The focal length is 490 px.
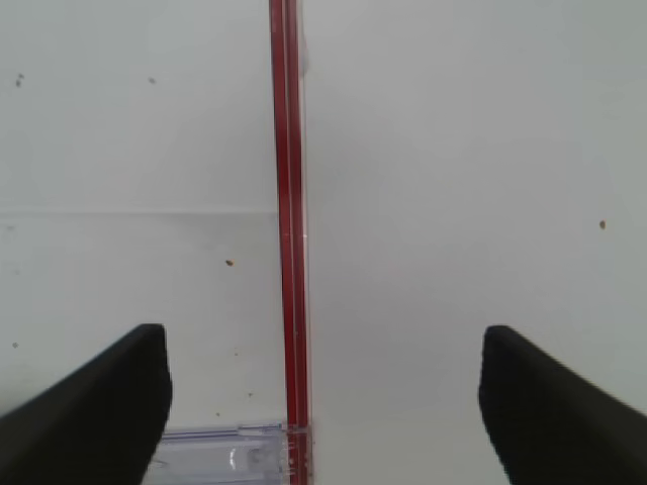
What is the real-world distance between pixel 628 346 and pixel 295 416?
0.17 meters

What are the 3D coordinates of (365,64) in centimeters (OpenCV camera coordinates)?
(1.6, -6.5, 19.8)

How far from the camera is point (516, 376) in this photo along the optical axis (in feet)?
0.33

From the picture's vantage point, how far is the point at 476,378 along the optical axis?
247 millimetres

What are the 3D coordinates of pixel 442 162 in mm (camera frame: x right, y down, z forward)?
(50, -28, 212)

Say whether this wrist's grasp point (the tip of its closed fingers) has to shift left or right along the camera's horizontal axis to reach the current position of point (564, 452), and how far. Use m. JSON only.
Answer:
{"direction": "right", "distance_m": 0.040}

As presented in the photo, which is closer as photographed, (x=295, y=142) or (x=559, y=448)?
(x=559, y=448)

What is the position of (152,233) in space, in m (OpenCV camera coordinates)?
(-0.075, 0.003, 0.214)

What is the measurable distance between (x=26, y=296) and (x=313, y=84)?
156 mm

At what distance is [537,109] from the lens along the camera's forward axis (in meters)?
0.21

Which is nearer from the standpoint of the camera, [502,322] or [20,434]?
[20,434]

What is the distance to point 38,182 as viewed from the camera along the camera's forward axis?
20.5 cm

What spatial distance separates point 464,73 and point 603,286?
0.400ft

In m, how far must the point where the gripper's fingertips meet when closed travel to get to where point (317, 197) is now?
0.10

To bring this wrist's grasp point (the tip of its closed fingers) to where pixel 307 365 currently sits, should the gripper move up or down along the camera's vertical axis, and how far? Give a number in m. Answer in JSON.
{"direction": "down", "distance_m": 0.034}

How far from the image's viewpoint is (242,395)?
242mm

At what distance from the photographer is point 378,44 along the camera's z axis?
196mm

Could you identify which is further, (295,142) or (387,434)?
(387,434)

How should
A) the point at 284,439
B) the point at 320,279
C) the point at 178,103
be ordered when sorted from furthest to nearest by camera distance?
the point at 284,439 → the point at 320,279 → the point at 178,103

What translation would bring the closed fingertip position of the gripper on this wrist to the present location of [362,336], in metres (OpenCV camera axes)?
(0.017, 0.019, 0.117)

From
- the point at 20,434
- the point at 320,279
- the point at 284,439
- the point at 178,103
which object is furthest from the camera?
the point at 284,439

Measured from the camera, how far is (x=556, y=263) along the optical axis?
23.0cm

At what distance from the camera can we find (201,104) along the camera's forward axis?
199 millimetres

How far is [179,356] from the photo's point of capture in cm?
23.3

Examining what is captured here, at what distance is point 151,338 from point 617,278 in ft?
0.71

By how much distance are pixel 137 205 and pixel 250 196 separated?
0.05 meters

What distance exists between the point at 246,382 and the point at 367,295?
0.240 ft
